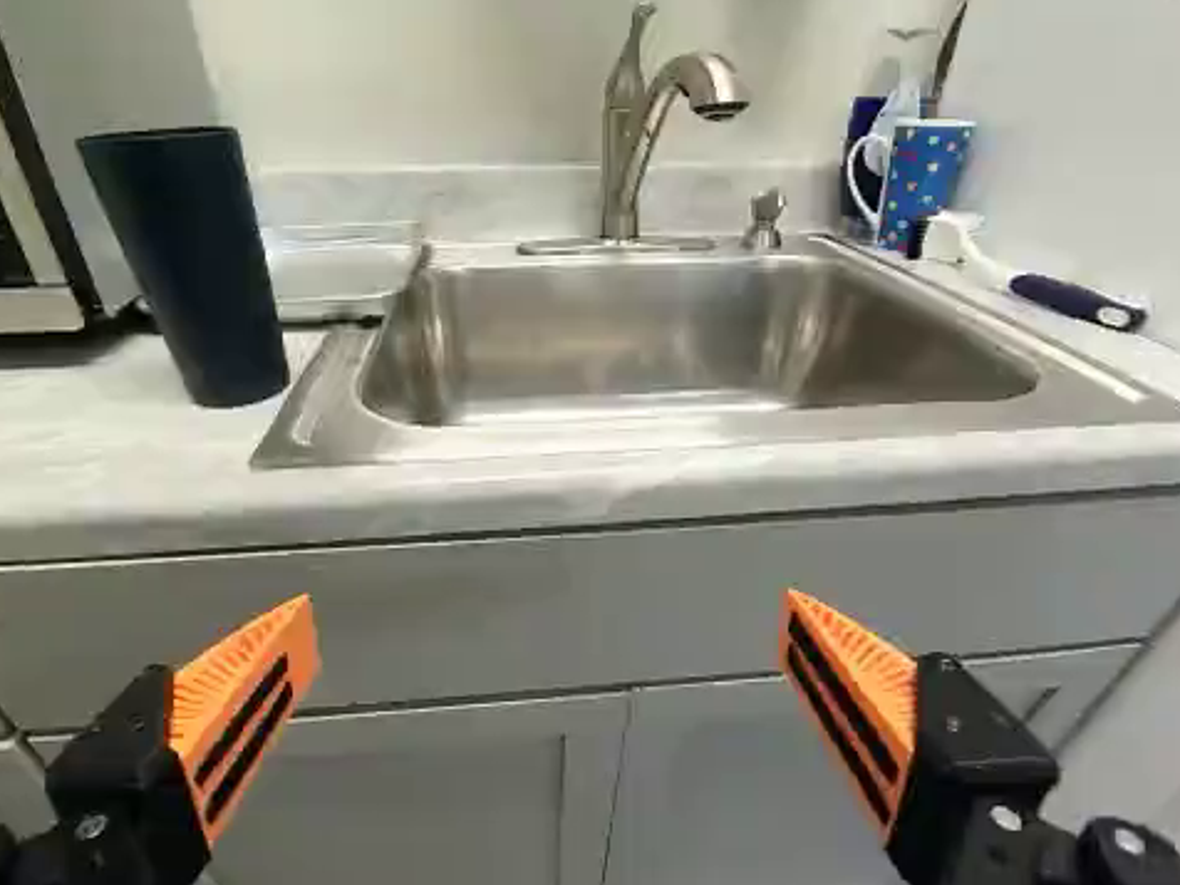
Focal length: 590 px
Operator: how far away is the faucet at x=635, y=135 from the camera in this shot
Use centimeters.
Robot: 65.3
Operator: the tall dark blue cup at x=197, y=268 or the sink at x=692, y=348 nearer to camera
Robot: tall dark blue cup
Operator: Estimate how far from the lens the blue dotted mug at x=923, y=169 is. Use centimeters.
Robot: 69.0
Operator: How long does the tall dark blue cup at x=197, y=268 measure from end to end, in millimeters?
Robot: 170
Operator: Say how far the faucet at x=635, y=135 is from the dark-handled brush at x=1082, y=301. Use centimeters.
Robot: 46.5
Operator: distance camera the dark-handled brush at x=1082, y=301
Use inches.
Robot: 21.0
